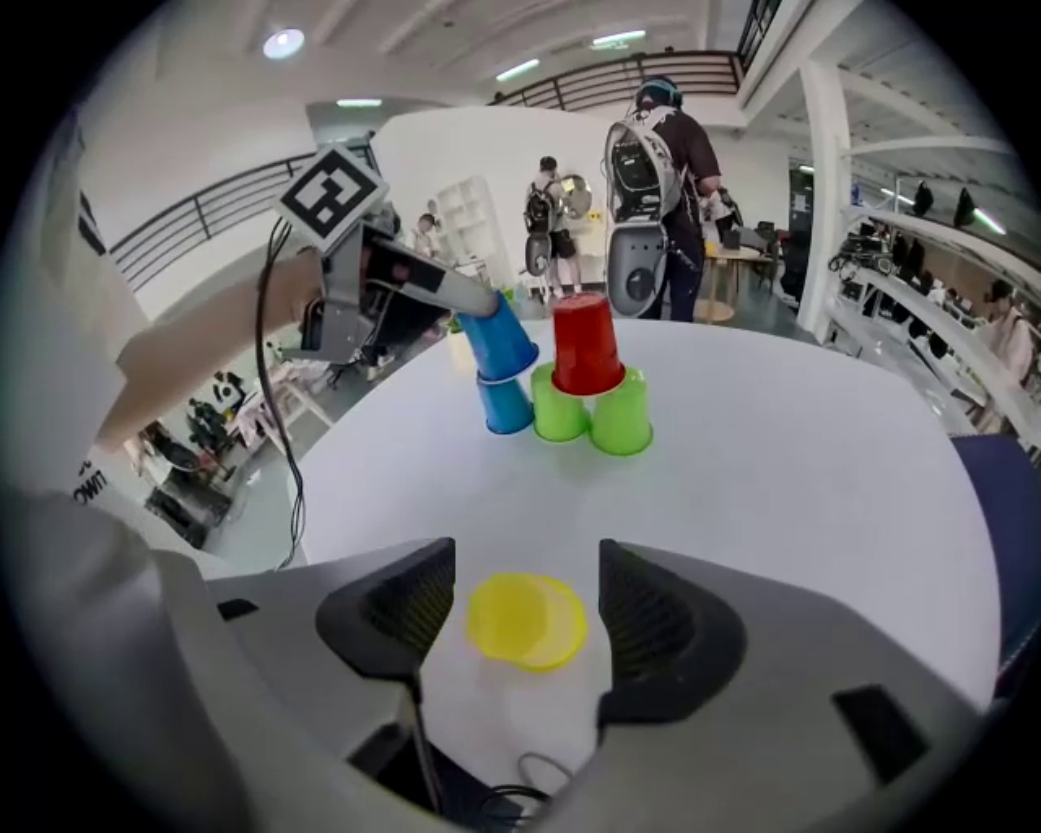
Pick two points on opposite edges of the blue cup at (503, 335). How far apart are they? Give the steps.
True size ~ 4.9 cm
Opposite edges: (474, 352), (521, 326)
Apparent size = sqrt((521 - 474)**2 + (352 - 326)**2) = 54 px
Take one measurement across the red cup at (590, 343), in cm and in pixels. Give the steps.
True size ~ 4.7 cm
Opposite edges: (557, 352), (614, 337)
Apparent size = sqrt((614 - 557)**2 + (352 - 337)**2) = 59 px
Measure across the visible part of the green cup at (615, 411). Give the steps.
True size ~ 5.3 cm
Opposite edges: (594, 411), (646, 411)
Apparent size = 646 - 594 = 52 px
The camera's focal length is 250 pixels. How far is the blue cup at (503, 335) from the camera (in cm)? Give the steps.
Distance from the camera = focal length * true size / apparent size = 250 * 4.9 / 54 = 22.7 cm
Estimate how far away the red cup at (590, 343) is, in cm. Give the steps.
Distance from the camera = focal length * true size / apparent size = 250 * 4.7 / 59 = 19.9 cm
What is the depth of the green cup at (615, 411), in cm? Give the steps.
Distance from the camera = focal length * true size / apparent size = 250 * 5.3 / 52 = 25.5 cm
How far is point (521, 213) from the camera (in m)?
2.810
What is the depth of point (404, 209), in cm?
311.9
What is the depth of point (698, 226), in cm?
80.0
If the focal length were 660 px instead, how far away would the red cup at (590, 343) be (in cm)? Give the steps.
Distance from the camera = focal length * true size / apparent size = 660 * 4.7 / 59 = 52.6 cm
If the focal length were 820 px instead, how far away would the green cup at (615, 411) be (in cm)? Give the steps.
Distance from the camera = focal length * true size / apparent size = 820 * 5.3 / 52 = 83.6 cm
